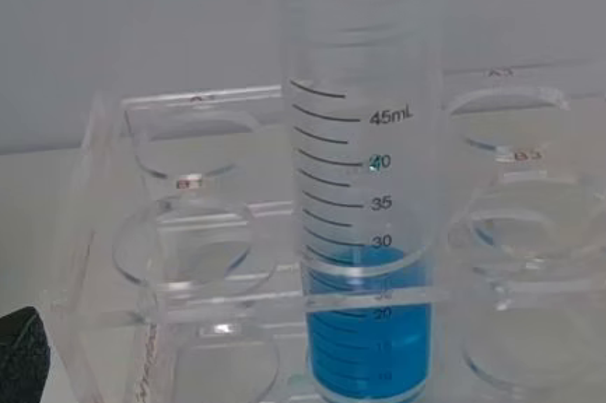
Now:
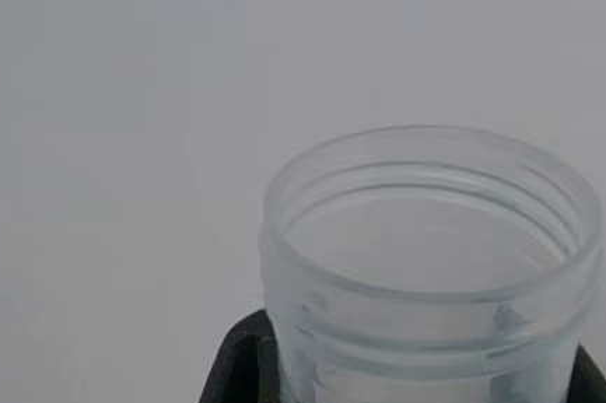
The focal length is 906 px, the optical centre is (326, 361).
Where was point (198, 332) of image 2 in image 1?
out of view
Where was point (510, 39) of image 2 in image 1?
out of view
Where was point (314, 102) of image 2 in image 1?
out of view
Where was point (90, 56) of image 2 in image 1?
out of view
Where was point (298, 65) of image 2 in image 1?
out of view
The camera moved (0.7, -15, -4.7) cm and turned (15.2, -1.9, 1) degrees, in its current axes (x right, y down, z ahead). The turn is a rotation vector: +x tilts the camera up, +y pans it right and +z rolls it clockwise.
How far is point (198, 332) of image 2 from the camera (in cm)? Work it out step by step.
In image 1: out of view, so can't triangulate
Depth: about 32.7 cm
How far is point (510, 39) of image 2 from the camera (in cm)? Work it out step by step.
In image 1: out of view, so can't triangulate
Depth: about 27.0 cm
